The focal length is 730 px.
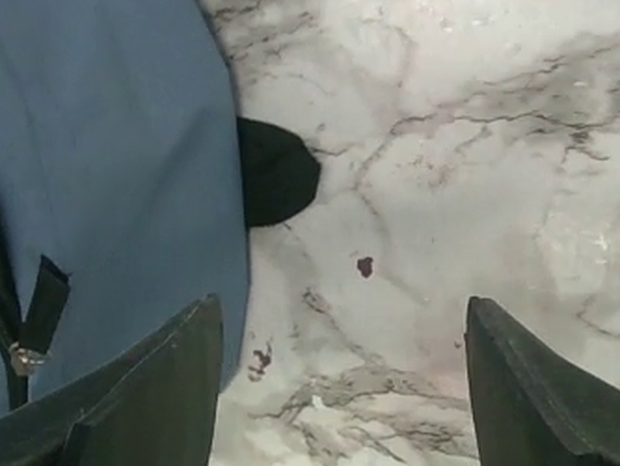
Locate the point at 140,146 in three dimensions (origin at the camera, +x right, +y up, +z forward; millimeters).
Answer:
(-61, 31, 269)

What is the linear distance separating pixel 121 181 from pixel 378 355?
0.131 metres

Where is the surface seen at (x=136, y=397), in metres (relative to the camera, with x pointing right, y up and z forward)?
(-0.023, -0.022, 0.099)

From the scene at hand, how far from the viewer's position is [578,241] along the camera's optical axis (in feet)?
0.835

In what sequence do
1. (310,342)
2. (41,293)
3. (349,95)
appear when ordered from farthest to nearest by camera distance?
(310,342) → (349,95) → (41,293)

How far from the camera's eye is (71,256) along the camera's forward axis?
247mm

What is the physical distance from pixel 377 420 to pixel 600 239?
13.3cm

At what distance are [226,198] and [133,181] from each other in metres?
0.054

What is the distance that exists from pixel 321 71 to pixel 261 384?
15.6 cm

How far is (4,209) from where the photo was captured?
9.00 inches

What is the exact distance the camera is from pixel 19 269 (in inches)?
9.22

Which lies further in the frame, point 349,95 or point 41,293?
point 349,95

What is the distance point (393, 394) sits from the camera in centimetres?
31.8

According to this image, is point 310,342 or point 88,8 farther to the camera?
point 310,342

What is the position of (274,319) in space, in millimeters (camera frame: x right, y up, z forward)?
(-16, -40, 342)

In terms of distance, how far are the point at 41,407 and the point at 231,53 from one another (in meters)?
0.238

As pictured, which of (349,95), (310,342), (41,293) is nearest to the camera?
(41,293)

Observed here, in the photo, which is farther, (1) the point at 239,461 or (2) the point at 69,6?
(1) the point at 239,461

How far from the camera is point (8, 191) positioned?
22.8 cm

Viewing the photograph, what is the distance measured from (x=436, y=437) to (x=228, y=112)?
0.163 m

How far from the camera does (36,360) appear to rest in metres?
0.247

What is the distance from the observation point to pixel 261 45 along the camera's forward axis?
0.996ft

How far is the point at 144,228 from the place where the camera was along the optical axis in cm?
27.4
